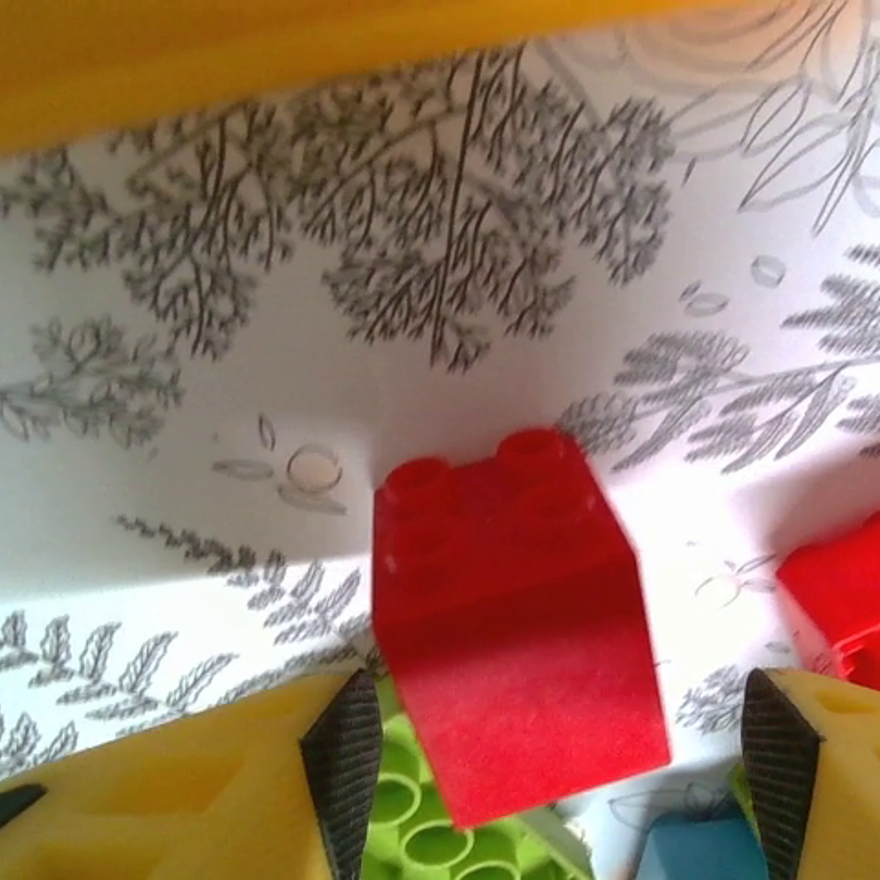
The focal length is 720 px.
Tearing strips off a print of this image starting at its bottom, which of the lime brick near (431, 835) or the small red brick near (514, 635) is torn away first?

the lime brick

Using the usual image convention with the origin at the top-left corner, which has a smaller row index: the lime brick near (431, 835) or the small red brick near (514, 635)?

the small red brick

